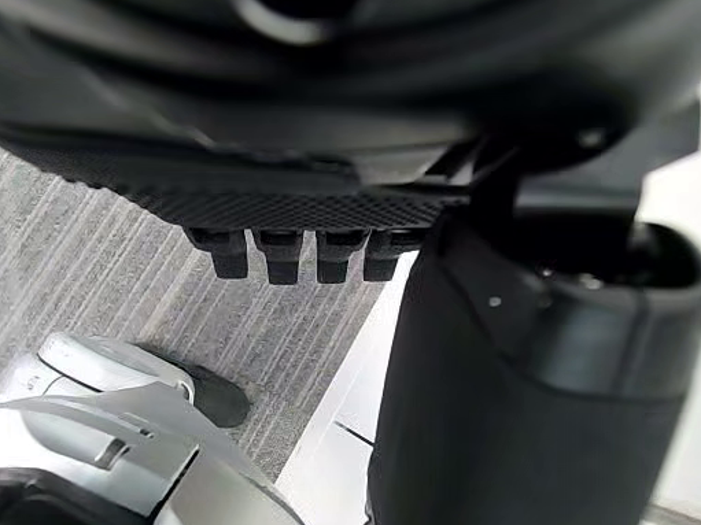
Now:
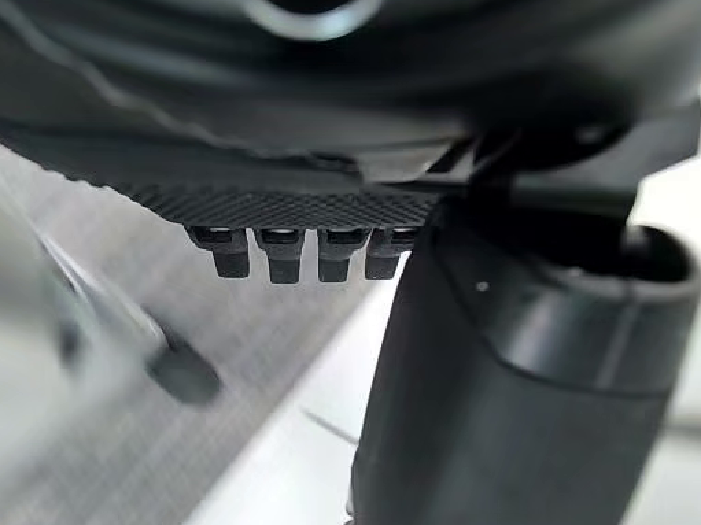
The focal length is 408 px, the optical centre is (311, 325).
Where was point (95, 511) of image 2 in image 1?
out of view
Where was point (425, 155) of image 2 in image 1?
on the gripper
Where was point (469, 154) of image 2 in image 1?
on the gripper
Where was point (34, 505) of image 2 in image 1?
out of view
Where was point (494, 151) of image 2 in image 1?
on the gripper
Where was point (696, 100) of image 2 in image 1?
on the gripper
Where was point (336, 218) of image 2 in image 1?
on the gripper
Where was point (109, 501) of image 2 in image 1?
out of view
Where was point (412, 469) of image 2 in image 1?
on the gripper
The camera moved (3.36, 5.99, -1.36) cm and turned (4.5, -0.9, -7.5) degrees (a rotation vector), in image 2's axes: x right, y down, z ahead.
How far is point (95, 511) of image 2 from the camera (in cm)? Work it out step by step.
In image 1: out of view, so can't triangulate
Estimated depth ≈ 58.1 cm
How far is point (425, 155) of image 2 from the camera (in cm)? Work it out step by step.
In image 1: it moves with the camera, so can't triangulate
Estimated depth ≈ 5.5 cm
